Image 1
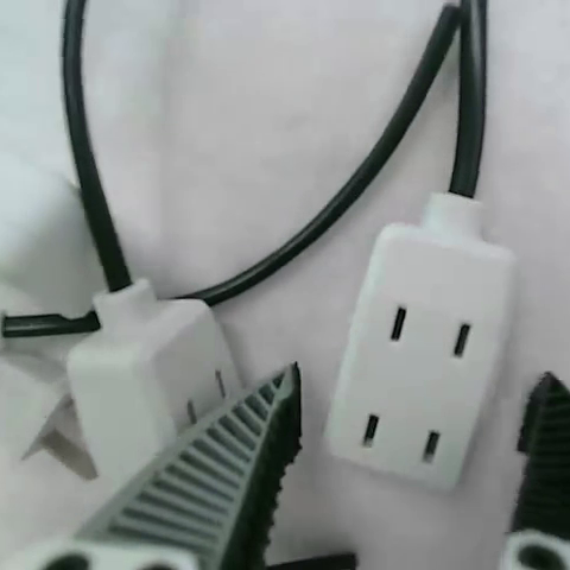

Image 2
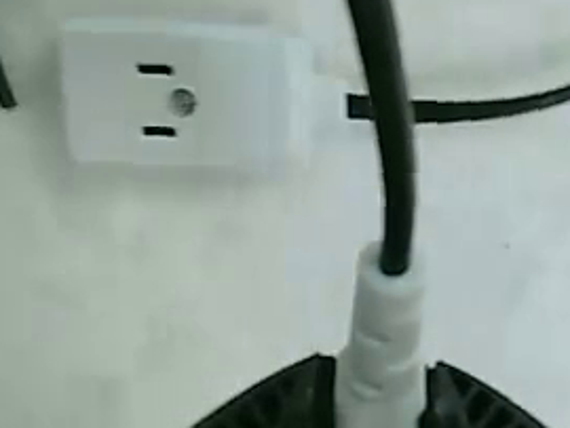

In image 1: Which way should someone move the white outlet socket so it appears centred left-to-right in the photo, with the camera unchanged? left
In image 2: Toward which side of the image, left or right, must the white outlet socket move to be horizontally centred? right
